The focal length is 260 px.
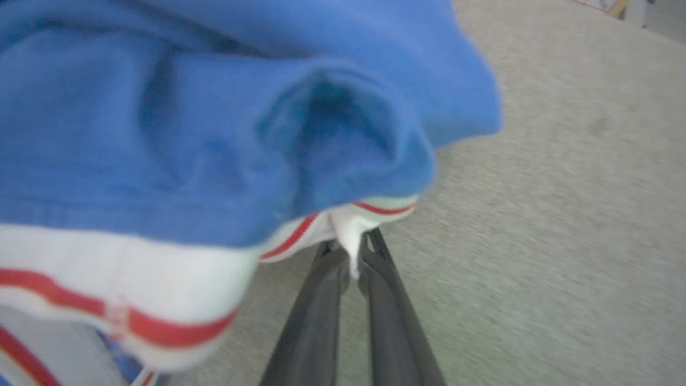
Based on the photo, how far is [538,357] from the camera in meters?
0.110

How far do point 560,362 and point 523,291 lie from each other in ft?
0.105

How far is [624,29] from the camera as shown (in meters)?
0.173

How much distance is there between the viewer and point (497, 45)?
16.4 centimetres

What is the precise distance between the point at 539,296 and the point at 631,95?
0.138 meters

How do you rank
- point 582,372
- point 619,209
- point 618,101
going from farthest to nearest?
point 618,101 → point 619,209 → point 582,372

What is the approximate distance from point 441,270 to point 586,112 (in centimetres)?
12.6

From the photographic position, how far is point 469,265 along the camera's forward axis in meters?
0.123

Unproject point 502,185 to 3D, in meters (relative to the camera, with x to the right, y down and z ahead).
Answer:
(0.081, -0.003, 0.133)

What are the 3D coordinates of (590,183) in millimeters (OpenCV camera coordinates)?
(127, -4, 132)

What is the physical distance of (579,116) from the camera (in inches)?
5.72

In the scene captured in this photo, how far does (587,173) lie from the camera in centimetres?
13.4

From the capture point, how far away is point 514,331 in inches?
4.47

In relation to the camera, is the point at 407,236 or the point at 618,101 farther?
the point at 618,101

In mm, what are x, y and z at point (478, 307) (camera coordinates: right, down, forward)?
(60, 52, 117)

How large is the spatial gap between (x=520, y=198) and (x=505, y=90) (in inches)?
2.57

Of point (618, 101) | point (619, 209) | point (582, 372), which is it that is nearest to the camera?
point (582, 372)

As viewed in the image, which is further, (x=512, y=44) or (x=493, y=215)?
(x=512, y=44)

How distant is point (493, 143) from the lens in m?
0.140

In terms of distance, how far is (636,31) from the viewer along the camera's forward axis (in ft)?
0.566

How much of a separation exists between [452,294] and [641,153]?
0.134 meters

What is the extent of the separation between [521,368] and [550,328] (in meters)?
0.022

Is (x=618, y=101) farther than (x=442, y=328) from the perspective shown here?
Yes
